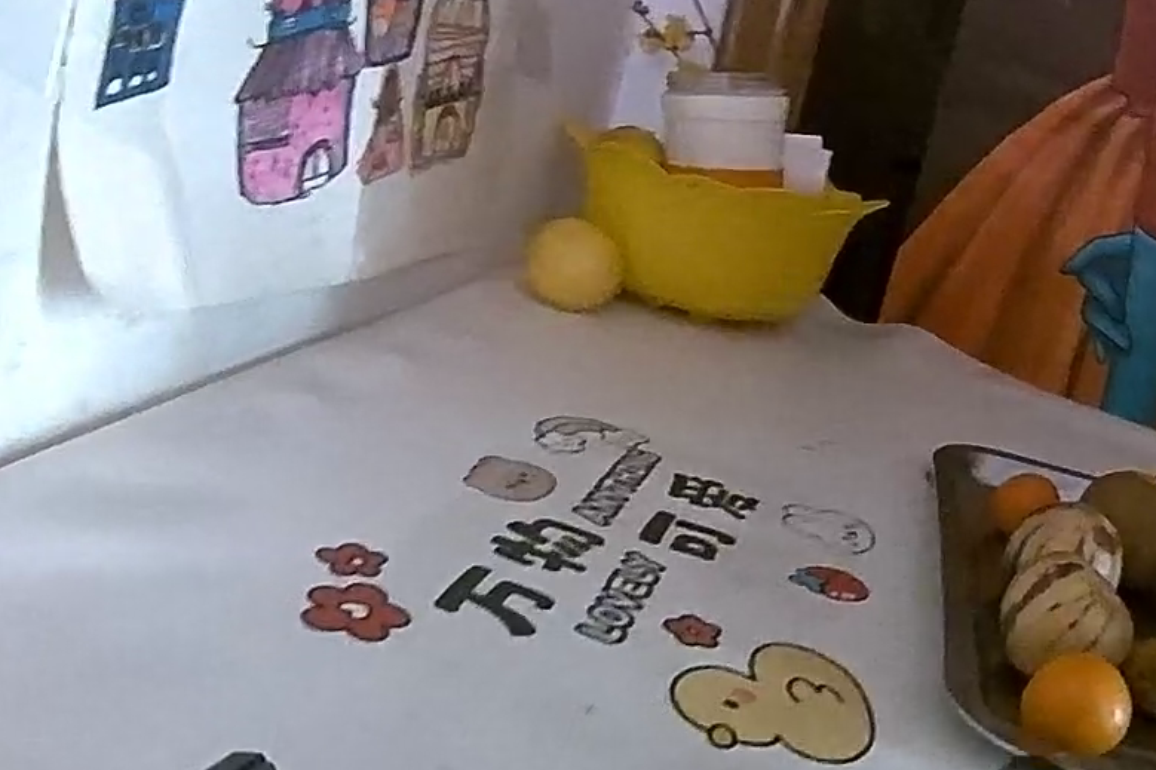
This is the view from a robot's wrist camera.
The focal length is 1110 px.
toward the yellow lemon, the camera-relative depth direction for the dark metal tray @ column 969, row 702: farther
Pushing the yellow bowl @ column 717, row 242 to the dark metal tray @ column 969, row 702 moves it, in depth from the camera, closer
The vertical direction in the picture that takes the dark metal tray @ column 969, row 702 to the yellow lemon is up.
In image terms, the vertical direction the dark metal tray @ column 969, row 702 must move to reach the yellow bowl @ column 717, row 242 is up.
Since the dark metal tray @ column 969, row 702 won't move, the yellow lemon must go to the right in the image to meet it.
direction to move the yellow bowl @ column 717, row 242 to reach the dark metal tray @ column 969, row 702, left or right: right
